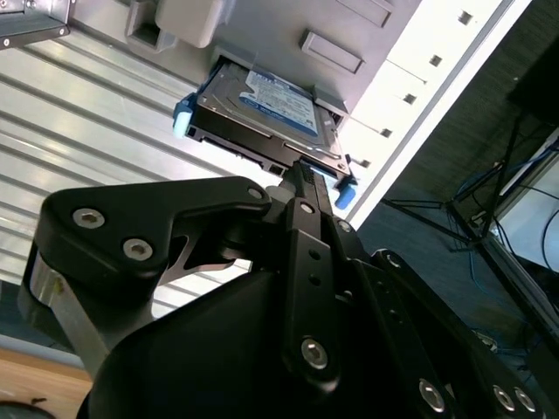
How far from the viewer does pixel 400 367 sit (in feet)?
0.232

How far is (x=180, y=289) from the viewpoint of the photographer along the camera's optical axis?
48.2cm

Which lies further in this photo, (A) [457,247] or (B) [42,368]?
(A) [457,247]

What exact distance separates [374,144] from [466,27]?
13.0cm

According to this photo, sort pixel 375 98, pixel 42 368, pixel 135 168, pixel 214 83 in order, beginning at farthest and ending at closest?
1. pixel 42 368
2. pixel 135 168
3. pixel 375 98
4. pixel 214 83

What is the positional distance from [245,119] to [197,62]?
155mm

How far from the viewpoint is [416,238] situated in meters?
1.441

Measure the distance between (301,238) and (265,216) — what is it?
2.1 cm

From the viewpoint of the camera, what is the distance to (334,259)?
0.375 ft

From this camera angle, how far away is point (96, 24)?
1.004ft

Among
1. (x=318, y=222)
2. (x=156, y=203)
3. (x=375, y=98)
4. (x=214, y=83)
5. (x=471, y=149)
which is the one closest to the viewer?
(x=156, y=203)

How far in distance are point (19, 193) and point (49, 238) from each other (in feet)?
1.358

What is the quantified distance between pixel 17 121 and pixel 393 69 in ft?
1.255

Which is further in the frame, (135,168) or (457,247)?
(457,247)

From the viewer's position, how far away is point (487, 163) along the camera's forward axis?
1.251m

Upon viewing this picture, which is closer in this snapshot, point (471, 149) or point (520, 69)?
point (520, 69)

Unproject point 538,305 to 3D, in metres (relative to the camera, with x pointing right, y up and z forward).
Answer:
(0.682, -0.260, 0.897)

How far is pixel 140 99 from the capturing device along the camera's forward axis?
34.2cm

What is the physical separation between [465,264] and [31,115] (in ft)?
5.311

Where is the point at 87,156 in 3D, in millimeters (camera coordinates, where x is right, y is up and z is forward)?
(-209, 55, 376)

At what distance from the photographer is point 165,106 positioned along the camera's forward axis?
0.347m

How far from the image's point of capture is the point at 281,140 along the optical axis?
201 millimetres

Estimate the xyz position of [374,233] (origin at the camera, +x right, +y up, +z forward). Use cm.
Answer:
(39.5, -11.1, 142.9)
